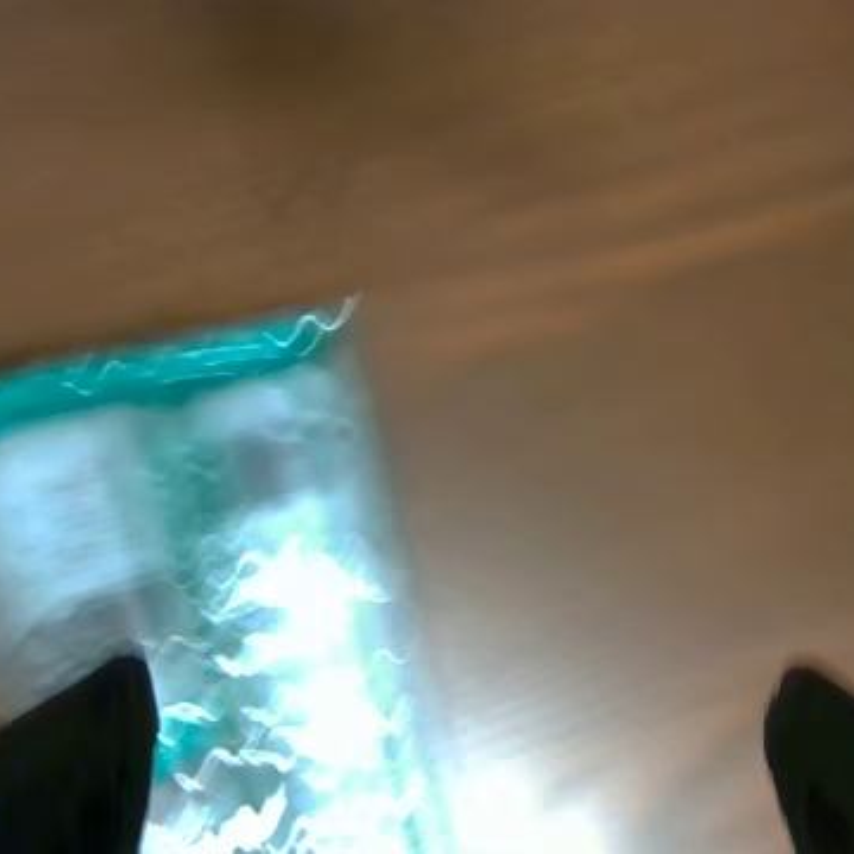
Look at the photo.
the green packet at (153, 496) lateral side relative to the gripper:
left
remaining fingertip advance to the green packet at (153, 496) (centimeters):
16
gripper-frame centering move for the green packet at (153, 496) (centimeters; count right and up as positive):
-11, -7
